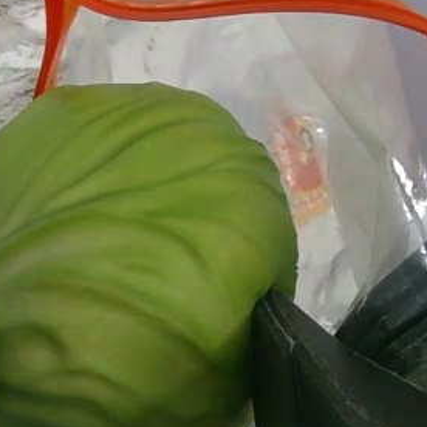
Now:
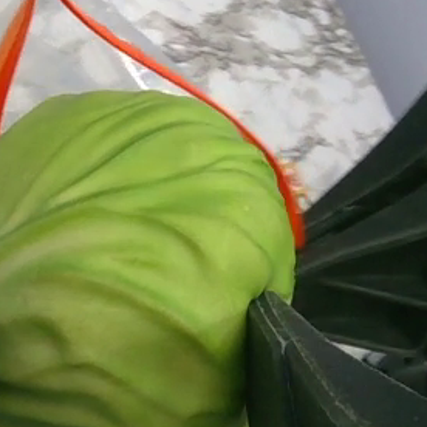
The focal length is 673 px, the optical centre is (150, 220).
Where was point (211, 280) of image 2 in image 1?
moved
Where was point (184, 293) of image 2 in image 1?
moved
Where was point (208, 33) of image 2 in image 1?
out of view
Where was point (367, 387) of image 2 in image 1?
on the gripper
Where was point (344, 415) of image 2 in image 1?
on the gripper
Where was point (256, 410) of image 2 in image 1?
on the gripper
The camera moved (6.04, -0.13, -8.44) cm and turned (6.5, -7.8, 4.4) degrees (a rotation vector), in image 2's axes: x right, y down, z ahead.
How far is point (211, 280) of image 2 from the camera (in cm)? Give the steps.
Same point in image 1: it moved, so can't triangulate
Depth by eye ≈ 12.9 cm
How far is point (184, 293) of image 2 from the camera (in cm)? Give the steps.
Same point in image 1: it moved, so can't triangulate
Depth by eye ≈ 12.5 cm
